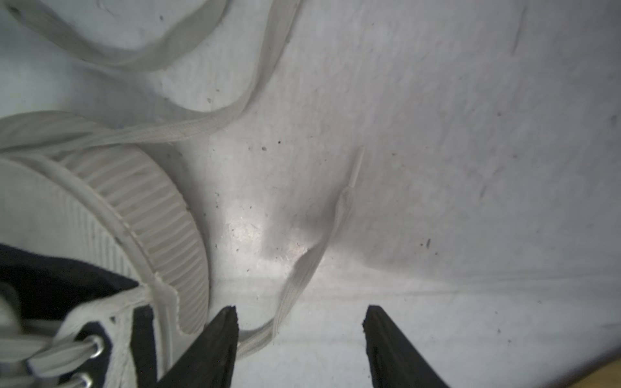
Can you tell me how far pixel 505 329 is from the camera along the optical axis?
0.119 meters

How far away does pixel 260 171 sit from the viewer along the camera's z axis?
0.106 m

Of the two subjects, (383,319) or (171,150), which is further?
(171,150)

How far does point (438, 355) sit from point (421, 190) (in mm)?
96

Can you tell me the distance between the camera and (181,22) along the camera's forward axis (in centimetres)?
9.1

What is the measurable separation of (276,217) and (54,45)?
12.4cm

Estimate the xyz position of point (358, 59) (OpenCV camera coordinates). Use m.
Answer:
(0.023, -0.052, 0.089)

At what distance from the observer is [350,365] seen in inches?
5.28

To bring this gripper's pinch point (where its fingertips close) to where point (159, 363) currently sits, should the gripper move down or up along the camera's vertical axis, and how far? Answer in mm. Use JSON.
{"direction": "down", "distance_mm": 22}

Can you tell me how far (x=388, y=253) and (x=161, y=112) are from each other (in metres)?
0.128

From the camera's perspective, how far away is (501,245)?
4.18 inches

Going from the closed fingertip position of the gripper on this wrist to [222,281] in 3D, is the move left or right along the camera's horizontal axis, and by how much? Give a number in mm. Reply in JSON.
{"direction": "left", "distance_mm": 47}

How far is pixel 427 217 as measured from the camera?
105mm

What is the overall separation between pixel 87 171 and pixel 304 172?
0.273 feet

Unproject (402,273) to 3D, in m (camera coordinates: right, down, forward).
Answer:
(0.053, 0.039, 0.114)

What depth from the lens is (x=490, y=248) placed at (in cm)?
10.7

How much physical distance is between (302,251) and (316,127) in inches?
2.35

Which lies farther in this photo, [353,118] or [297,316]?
[297,316]

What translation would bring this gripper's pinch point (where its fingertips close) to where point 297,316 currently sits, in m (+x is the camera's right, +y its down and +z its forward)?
(-0.004, 0.016, 0.033)

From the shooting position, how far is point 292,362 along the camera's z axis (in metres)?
0.138

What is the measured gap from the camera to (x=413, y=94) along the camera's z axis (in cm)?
9.1

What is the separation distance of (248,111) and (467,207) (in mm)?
110

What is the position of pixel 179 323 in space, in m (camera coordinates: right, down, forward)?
(-0.057, 0.057, 0.102)

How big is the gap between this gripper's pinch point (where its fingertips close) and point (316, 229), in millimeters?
38
